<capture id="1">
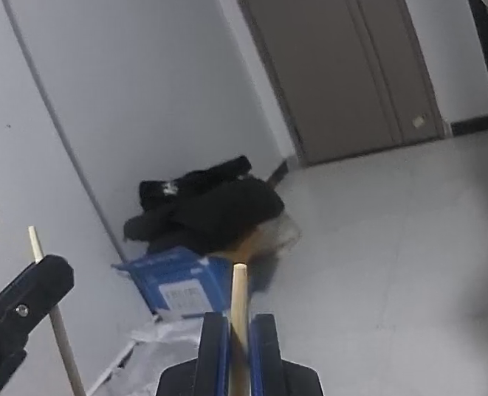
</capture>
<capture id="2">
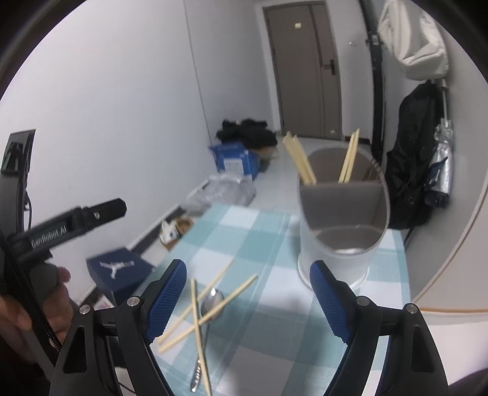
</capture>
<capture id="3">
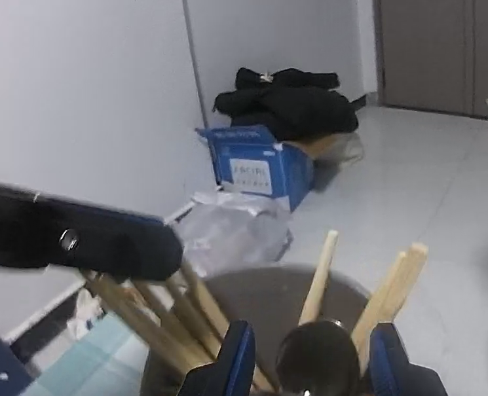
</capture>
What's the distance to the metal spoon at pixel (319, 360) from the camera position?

0.13 m

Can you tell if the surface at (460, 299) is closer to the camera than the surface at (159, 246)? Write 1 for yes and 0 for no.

0

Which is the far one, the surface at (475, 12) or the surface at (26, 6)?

The surface at (475, 12)

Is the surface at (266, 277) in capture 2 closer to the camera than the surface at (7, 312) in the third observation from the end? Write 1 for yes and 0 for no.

0

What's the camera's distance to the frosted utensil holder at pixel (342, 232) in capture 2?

0.19 m

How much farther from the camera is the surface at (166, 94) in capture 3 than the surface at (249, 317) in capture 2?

1.02 m

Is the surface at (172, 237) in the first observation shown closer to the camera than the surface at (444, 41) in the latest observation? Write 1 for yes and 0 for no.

1

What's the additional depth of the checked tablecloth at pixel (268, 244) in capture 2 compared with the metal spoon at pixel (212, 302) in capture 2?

0.08 m

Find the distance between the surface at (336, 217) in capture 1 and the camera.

1.86 m

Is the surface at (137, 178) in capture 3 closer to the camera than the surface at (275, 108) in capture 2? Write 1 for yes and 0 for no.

1

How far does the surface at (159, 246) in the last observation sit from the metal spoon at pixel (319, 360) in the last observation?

0.07 m

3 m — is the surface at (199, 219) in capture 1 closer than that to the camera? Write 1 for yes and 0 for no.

1

